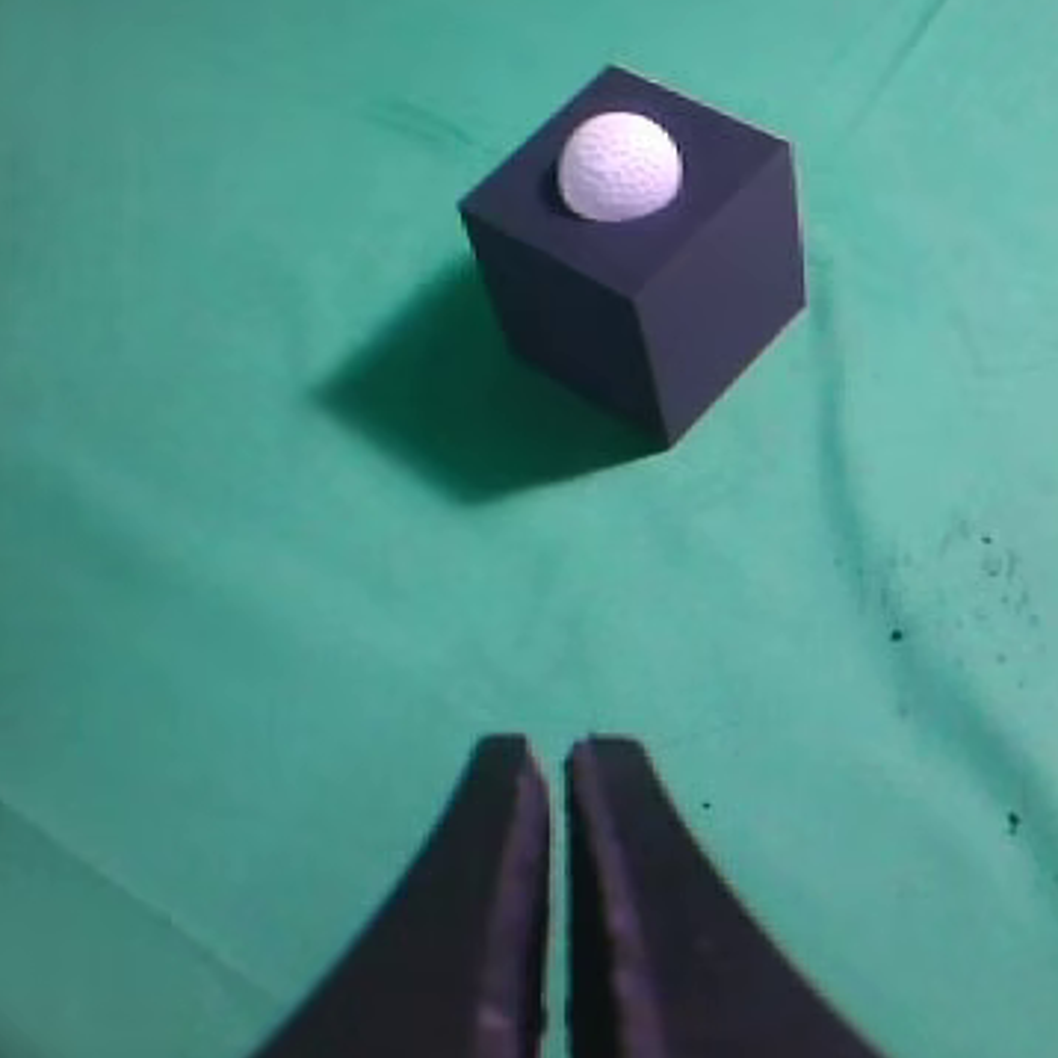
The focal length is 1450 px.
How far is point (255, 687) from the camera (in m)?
0.488
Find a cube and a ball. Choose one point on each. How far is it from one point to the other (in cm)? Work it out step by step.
Cube: pixel (660, 276), depth: about 45.2 cm
Ball: pixel (625, 166), depth: about 46.5 cm
Offset in the image plane: about 3.8 cm
Depth offset = 46.5 - 45.2 = 1.3 cm
Straight-line distance = sqrt(offset in the image plane^2 + depth offset^2) = sqrt(3.8^2 + 1.3^2) = 4.0 cm
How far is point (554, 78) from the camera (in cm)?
64.8
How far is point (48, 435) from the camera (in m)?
0.579
